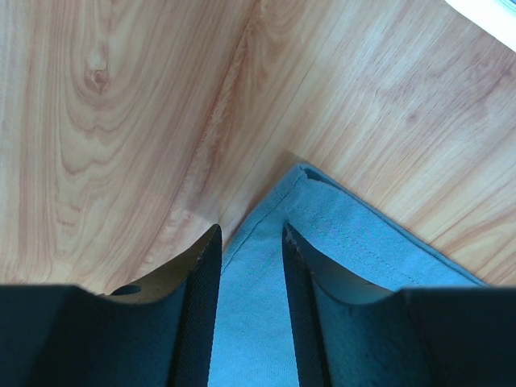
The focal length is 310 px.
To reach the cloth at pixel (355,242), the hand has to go right.
